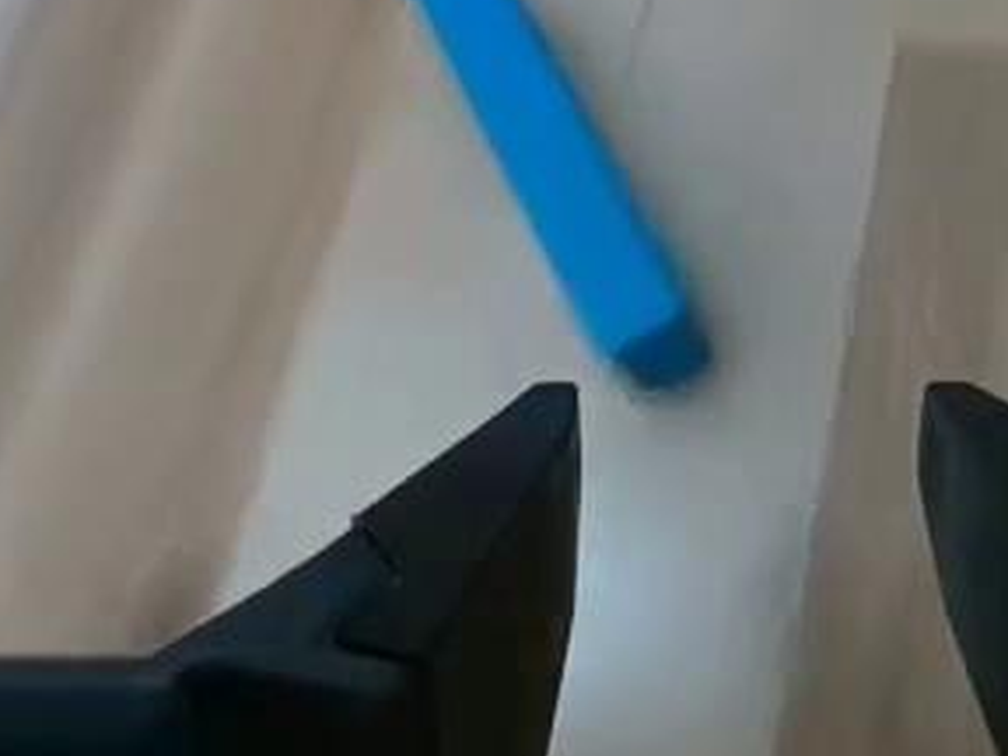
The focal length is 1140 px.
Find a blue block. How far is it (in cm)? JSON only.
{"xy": [610, 267], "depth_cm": 15.8}
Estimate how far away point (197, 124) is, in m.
0.206
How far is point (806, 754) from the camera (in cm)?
15.5
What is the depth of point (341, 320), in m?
0.188
